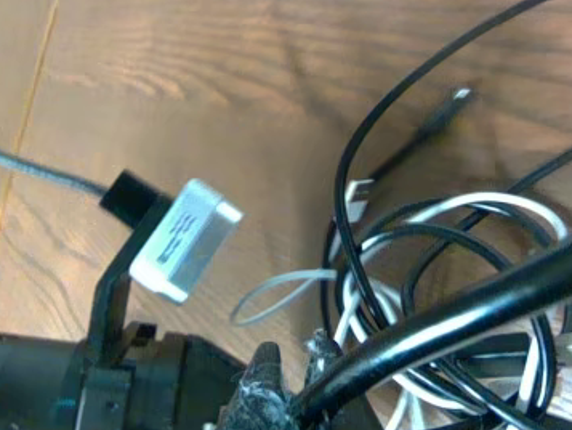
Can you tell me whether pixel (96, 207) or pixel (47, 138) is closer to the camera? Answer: pixel (96, 207)
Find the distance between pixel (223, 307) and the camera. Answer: about 0.354m
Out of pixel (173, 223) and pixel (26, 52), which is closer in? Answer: pixel (173, 223)
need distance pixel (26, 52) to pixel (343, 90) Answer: about 0.713m
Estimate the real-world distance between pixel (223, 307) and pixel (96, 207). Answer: about 0.261m
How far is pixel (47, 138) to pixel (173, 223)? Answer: about 0.633m
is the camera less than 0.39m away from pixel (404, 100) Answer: yes
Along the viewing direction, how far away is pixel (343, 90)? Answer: about 0.301m
